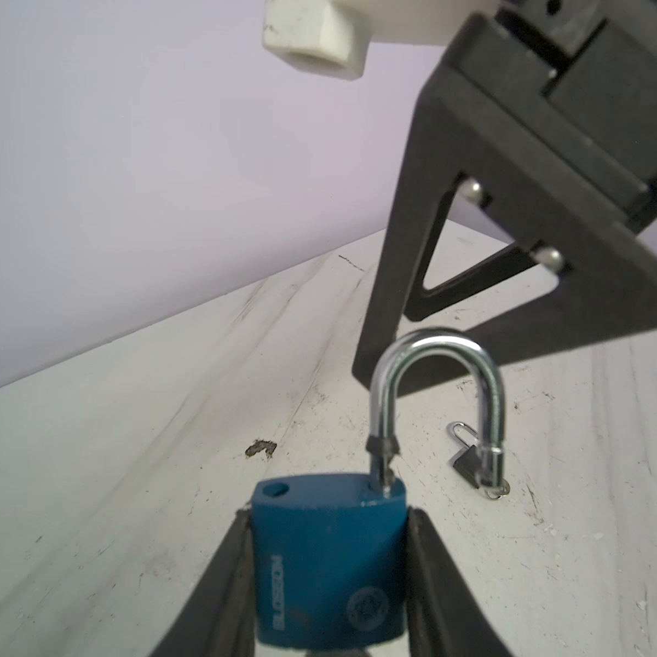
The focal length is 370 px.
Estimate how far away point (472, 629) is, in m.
0.060
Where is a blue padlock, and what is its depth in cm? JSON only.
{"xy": [329, 563], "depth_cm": 8.3}
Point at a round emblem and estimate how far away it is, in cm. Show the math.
Pixel: (366, 609)
Endpoints: (348, 620), (388, 597)
Span in pixels = sqrt((388 - 348)^2 + (620 - 597)^2) = 46 px
True span ≈ 1.0 cm
Distance = focal length * true span / span in pixels = 370 * 1.0 / 46 = 8.0 cm
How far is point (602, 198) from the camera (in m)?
0.069
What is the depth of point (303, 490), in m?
0.091
